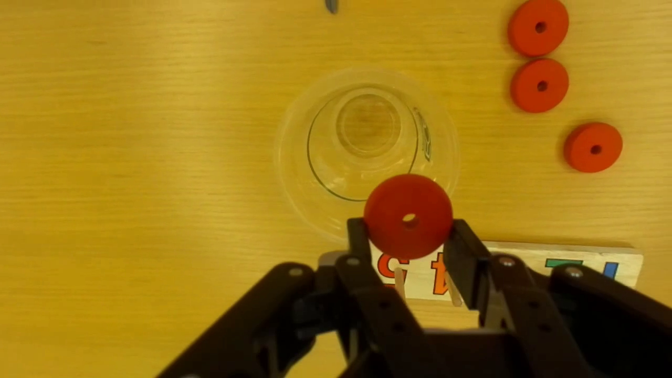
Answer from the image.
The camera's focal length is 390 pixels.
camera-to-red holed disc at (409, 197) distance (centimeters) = 16.2
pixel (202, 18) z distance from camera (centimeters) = 28.0
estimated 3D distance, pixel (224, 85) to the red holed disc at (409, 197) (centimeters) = 19.6
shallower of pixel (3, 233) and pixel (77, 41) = pixel (77, 41)
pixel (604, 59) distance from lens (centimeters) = 26.6
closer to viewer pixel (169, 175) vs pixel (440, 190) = pixel (440, 190)
